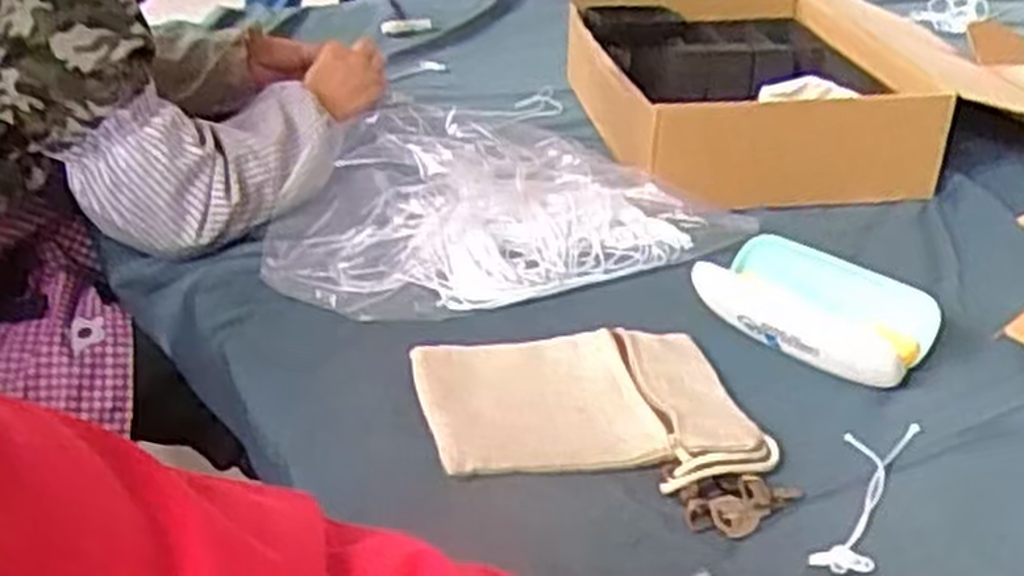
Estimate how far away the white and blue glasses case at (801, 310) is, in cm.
73.9
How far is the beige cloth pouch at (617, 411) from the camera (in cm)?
66.1
